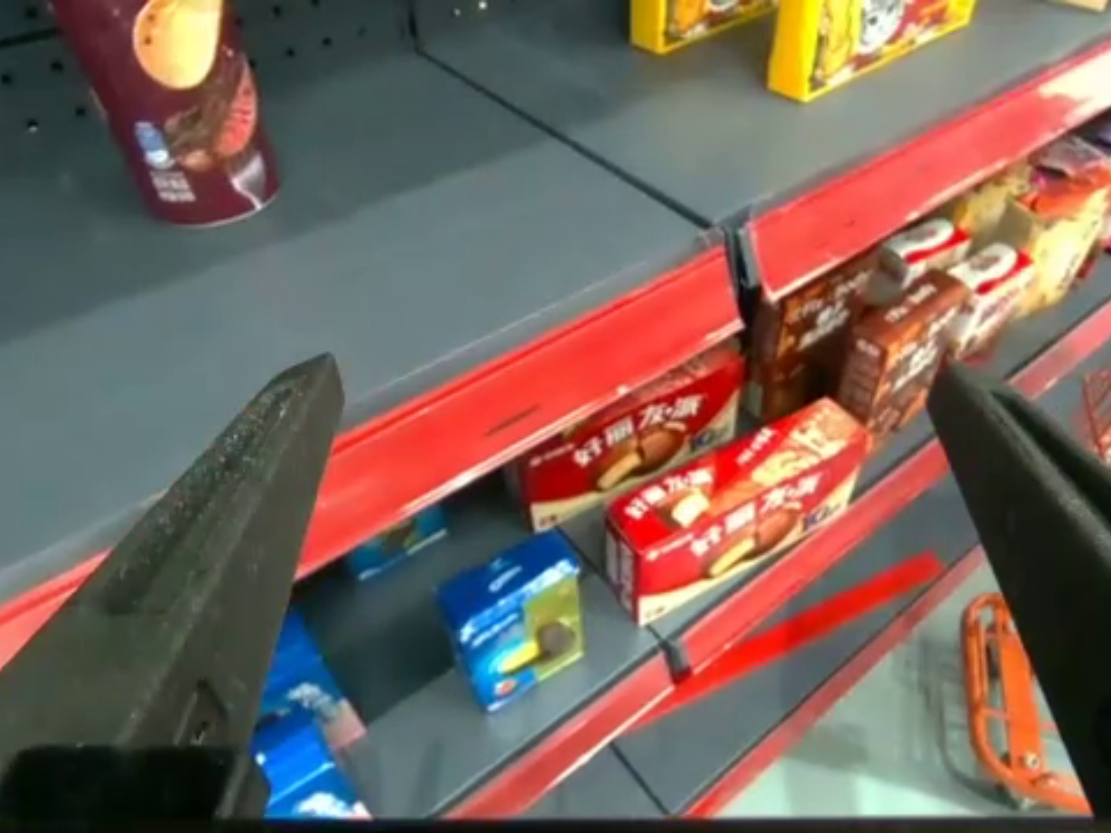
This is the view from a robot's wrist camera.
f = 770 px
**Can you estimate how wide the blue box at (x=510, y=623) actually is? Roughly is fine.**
Around 98 mm across.

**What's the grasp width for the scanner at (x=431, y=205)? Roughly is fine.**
I can't tell, because I don't see any scanner.

